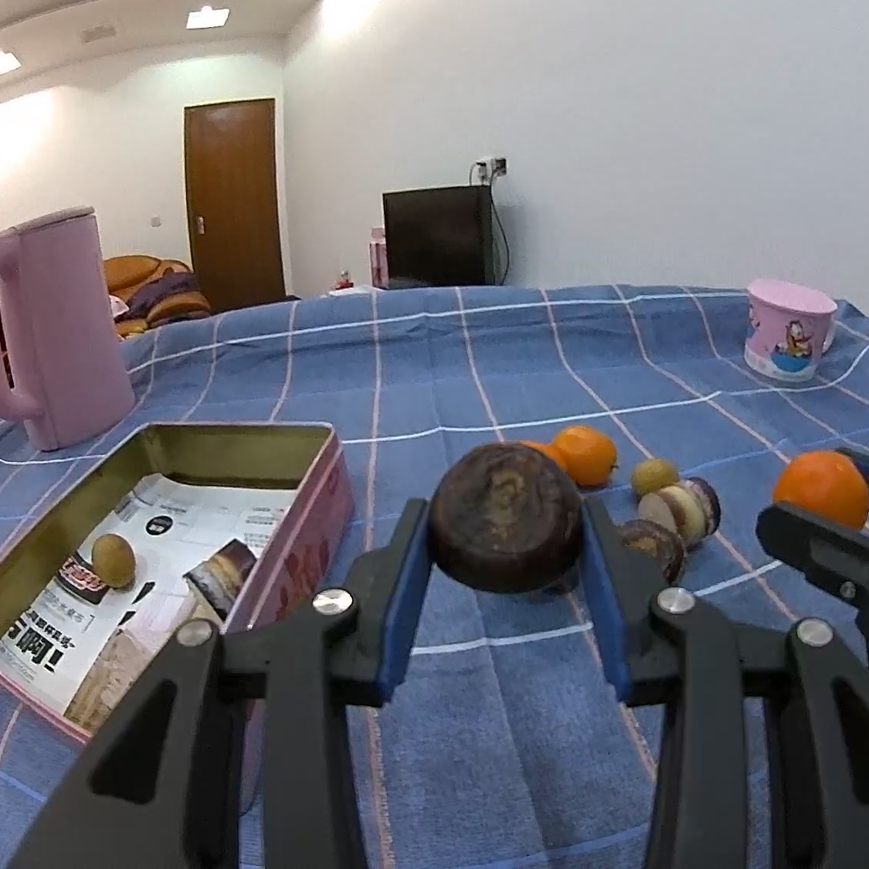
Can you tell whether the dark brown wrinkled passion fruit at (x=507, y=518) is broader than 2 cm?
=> yes
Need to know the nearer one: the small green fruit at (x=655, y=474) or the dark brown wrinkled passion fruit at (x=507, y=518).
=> the dark brown wrinkled passion fruit
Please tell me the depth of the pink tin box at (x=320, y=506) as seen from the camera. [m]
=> 0.203 m
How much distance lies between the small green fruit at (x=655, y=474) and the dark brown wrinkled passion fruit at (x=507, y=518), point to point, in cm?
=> 16.5 cm
